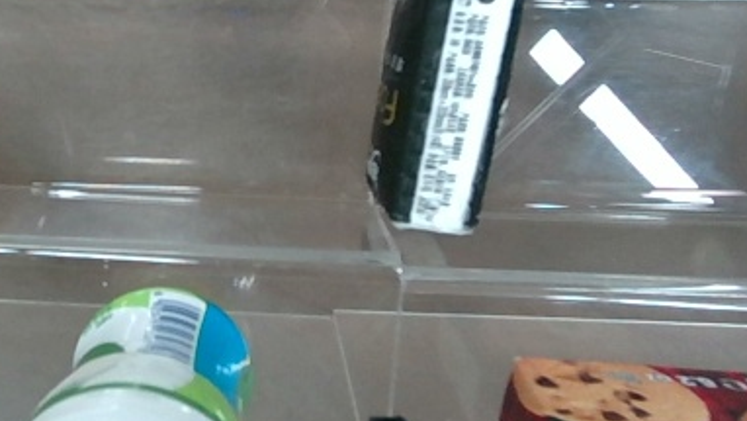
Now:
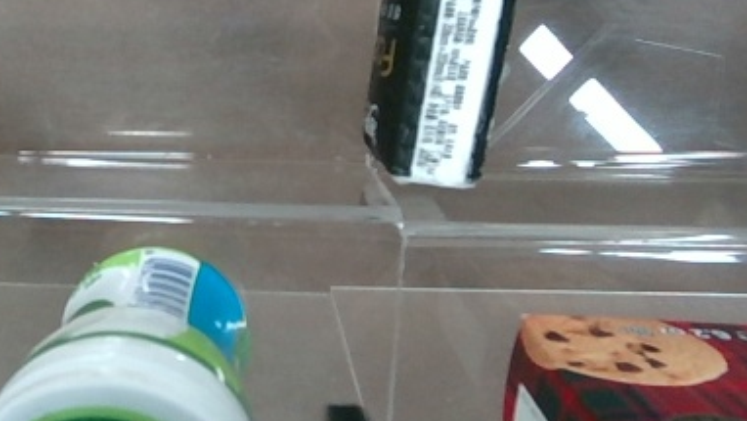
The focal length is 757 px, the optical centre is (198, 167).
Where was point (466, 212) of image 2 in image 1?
[463, 256]
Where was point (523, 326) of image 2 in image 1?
[515, 369]
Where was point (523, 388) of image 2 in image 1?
out of view
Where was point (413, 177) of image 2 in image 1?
[412, 223]
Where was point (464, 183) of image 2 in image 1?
[461, 229]
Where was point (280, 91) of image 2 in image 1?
[287, 127]
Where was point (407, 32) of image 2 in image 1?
[409, 85]
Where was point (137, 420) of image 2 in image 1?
out of view
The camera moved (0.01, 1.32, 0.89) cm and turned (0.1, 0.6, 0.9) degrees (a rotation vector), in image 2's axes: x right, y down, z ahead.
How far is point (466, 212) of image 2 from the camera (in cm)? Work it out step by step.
Same point in image 1: (463, 256)
Lens distortion: small
Corrected for the turn = (463, 256) rotated by (-0.1, -0.6, -0.9) degrees = (456, 253)
Disparity in y = 253 - 212 = 41 px
Pixels from centre = 253 - 167 = 86 px
Depth = (focal length * move down - pixels from centre * move ahead) / disparity = (757 * 1.32 - 86 * 0.89) / 41 = (999.24 - 76.54) / 41 = 922.7 / 41 = 22.5 cm
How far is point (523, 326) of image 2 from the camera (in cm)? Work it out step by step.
Same point in image 1: (515, 369)
Lens distortion: small
Corrected for the turn = (515, 369) rotated by (-0.1, -0.6, -0.9) degrees = (509, 365)
Disparity in y = 365 - 326 = 39 px
Pixels from centre = 365 - 167 = 198 px
Depth = (focal length * move down - pixels from centre * move ahead) / disparity = (757 * 1.32 - 198 * 0.89) / 39 = (999.24 - 176.22) / 39 = 823.02 / 39 = 21.1 cm
